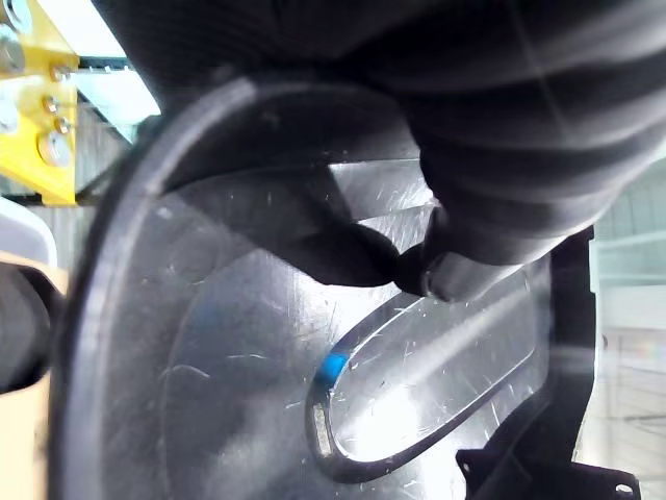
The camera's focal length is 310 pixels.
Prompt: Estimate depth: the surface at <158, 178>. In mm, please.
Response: 60

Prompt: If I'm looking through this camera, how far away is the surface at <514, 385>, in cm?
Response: 19.9

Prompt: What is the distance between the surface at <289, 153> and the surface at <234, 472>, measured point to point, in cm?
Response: 8.8

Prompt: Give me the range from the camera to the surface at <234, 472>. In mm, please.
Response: 89

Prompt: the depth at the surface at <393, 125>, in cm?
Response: 7.6

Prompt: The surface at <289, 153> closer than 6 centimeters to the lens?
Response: no

